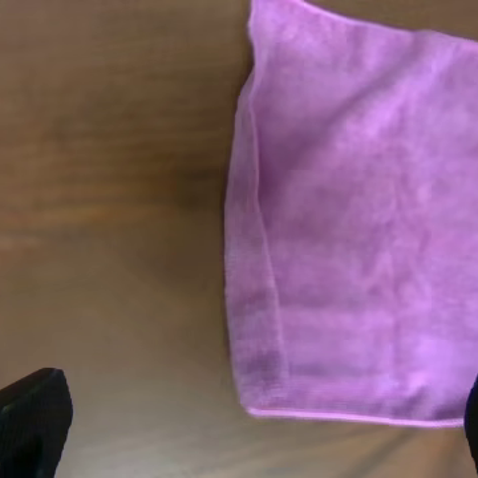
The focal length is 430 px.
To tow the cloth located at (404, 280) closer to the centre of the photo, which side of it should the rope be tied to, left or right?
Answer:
Left
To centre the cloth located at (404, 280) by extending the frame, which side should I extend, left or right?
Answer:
Right
